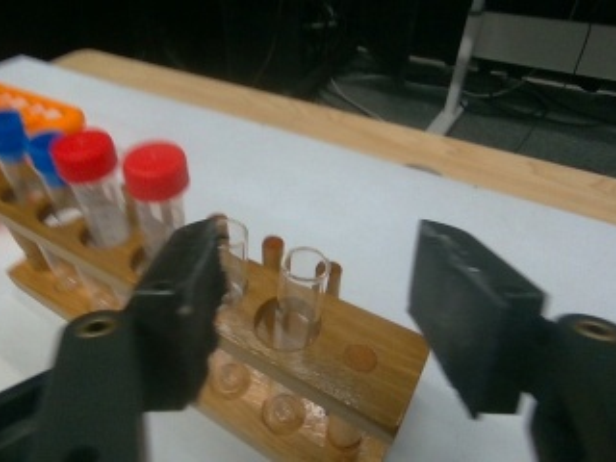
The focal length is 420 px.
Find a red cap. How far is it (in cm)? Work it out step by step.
Location: (154, 166)
Edge pixels: (124, 171), (187, 171)
Apparent size = 187 - 124 = 63 px
Physical size ~ 2.0 cm
Depth = focal length * physical size / apparent size = 420 * 2.0 / 63 = 13.3 cm
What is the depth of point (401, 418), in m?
0.117
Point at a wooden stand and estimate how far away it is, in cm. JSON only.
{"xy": [353, 374], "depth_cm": 12.7}
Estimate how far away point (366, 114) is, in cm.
170.2
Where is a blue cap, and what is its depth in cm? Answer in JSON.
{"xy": [0, 122], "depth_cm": 17.1}
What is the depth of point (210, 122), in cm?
41.8
